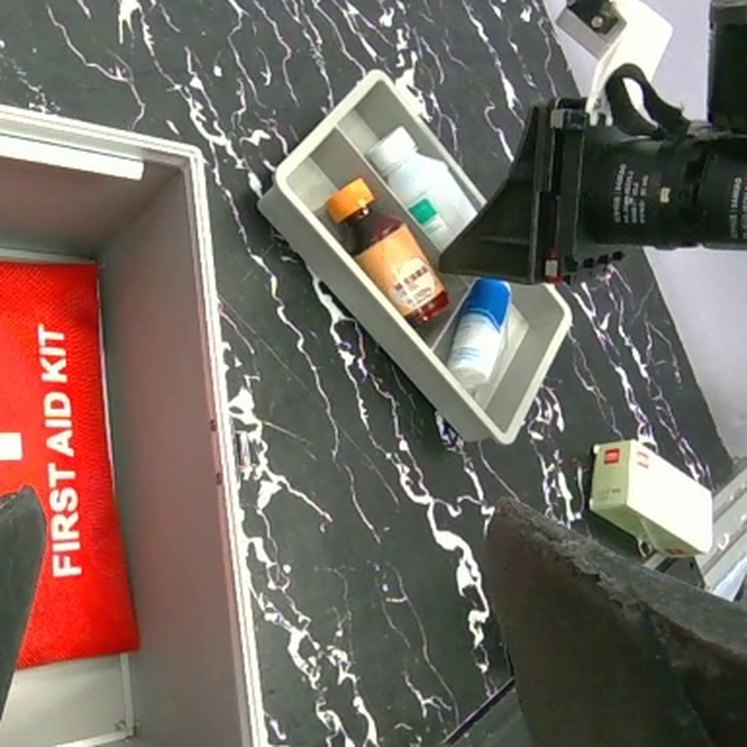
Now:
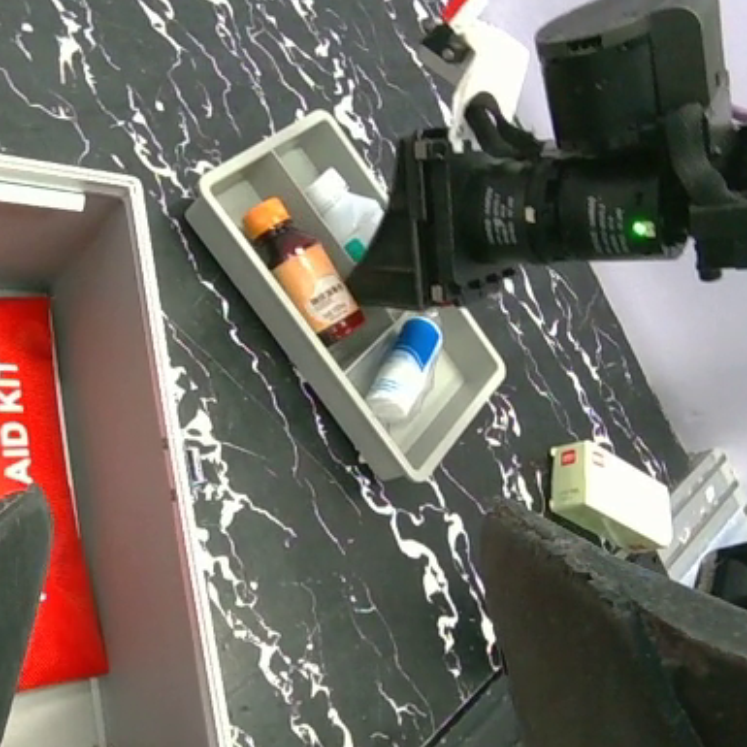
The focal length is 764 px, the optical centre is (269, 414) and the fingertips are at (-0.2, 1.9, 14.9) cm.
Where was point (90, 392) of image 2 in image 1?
[135, 365]
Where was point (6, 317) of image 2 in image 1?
[54, 283]
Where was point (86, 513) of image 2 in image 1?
[124, 487]
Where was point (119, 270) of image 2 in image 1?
[173, 241]
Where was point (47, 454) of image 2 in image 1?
[89, 426]
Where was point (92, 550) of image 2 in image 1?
[128, 524]
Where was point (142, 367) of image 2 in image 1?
[192, 341]
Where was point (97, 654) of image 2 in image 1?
[129, 630]
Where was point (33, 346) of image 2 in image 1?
[80, 314]
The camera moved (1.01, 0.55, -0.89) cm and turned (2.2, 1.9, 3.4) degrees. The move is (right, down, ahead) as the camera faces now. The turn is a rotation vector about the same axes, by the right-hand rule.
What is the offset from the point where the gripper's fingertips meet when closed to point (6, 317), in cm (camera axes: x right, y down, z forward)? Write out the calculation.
Match in image 1: (54, 283)
Lens distortion: small
Without the rotation = (54, 283) rotated by (-2.2, -1.9, -3.4) degrees = (21, 326)
Disparity in x = 21 - 6 = 15 px
Pixels from centre = 21 - 269 = -248 px
Depth = (focal length · move right - pixels from centre · move ahead) / disparity = (764 · 1.01 - (-248) · (-0.89)) / 15 = (771.64 - 220.72) / 15 = 550.92 / 15 = 36.7 cm
Right of the camera = (x - centre x) · depth / focal length = (6 - 269) · 36.7 / 764 = -12.6 cm
Down from the camera = (y - centre y) · depth / focal length = (317 - 414) · 36.7 / 764 = -4.7 cm
Offset = (right, down, depth) - fingertips = (-12.6, -4.7, 36.7) - (-0.2, 1.9, 14.9) = (-12.4, -6.6, 21.8) cm
Between the fingers? no
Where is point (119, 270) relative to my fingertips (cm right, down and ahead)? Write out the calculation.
Match in image 1: (173, 241)
Lens distortion: small
Without the rotation = (173, 241) rotated by (-2.2, -1.9, -3.4) degrees = (139, 278)
Disparity in x = 139 - 119 = 20 px
Pixels from centre = 139 - 269 = -130 px
Depth = (focal length · move right - pixels from centre · move ahead) / disparity = (764 · 1.01 - (-130) · (-0.89)) / 20 = (771.64 - 115.7) / 20 = 655.94 / 20 = 32.8 cm
Right of the camera = (x - centre x) · depth / focal length = (119 - 269) · 32.8 / 764 = -6.4 cm
Down from the camera = (y - centre y) · depth / focal length = (270 - 414) · 32.8 / 764 = -6.2 cm
Offset = (right, down, depth) - fingertips = (-6.4, -6.2, 32.8) - (-0.2, 1.9, 14.9) = (-6.2, -8.1, 17.9) cm
Between the fingers? no
